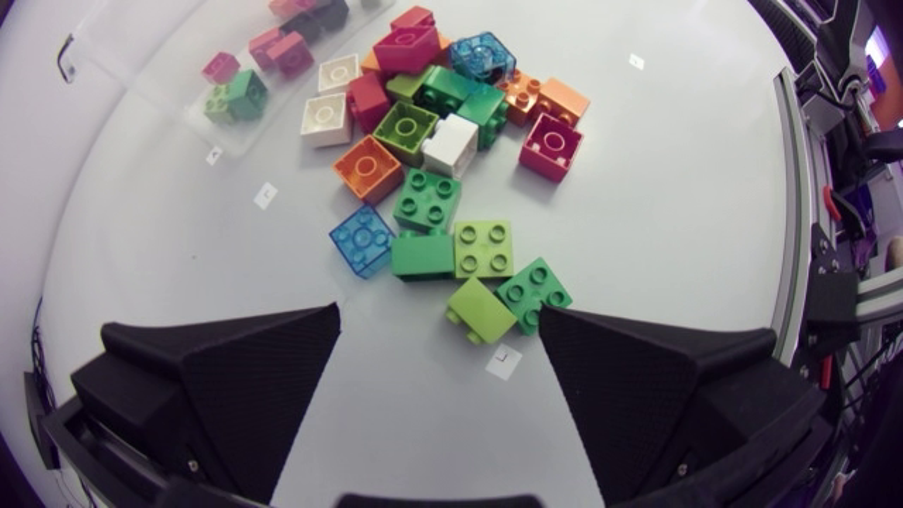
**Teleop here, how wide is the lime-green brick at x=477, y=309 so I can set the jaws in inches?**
0.8 in.

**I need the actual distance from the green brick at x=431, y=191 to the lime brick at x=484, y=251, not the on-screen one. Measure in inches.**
1.8 in.

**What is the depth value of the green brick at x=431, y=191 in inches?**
7.2 in.

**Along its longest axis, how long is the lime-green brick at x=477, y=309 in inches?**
1.2 in.

